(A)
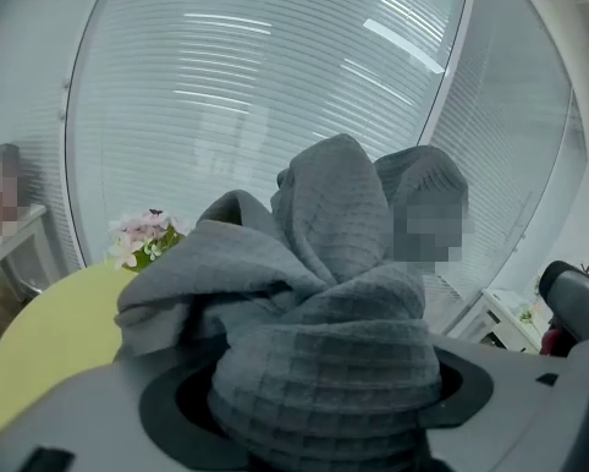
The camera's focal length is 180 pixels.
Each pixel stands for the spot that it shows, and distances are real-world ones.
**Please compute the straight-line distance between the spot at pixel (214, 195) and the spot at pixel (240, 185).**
8 cm

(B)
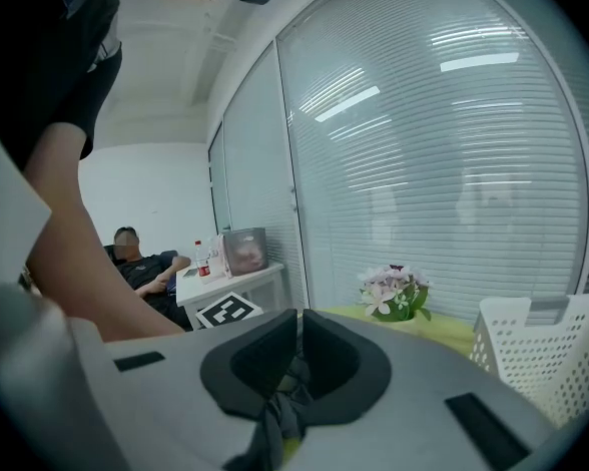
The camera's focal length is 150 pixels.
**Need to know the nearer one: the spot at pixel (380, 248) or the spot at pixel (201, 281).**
the spot at pixel (380, 248)

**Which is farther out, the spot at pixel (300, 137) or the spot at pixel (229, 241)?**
the spot at pixel (229, 241)

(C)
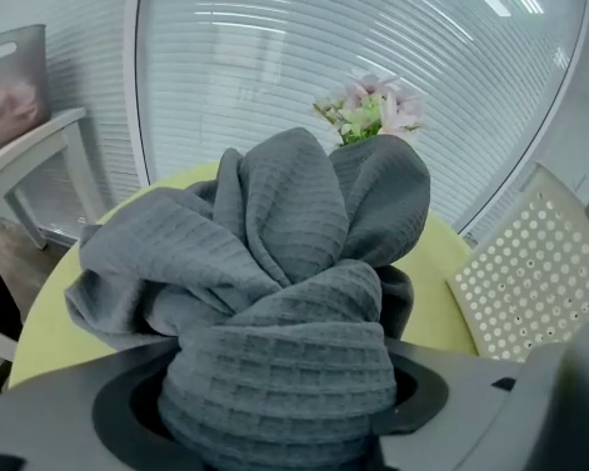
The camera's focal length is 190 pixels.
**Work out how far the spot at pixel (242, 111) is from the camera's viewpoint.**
38 cm

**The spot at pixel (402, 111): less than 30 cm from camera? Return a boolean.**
true

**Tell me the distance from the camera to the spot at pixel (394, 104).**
18 cm

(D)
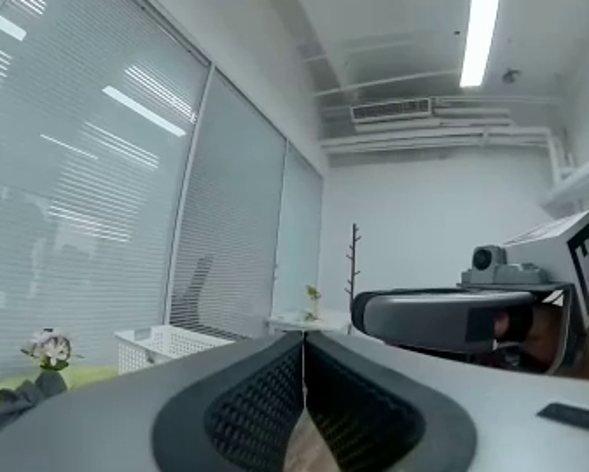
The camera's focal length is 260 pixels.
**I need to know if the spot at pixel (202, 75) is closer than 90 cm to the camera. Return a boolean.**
false

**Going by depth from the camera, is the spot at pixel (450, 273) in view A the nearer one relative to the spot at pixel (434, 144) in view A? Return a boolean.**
false

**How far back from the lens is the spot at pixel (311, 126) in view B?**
59 cm

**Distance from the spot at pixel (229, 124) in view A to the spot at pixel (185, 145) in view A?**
13 cm

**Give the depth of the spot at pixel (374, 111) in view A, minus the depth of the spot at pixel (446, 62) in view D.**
-172 cm

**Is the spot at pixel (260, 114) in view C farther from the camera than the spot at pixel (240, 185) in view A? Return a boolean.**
false

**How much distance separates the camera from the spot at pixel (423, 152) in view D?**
292 cm

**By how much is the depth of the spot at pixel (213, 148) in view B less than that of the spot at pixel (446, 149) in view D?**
97 cm

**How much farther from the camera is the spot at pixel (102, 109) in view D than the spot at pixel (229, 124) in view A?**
46 cm

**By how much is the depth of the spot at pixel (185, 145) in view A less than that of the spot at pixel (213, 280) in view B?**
33 cm

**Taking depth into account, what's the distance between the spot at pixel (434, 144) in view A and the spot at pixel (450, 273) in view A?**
62 cm

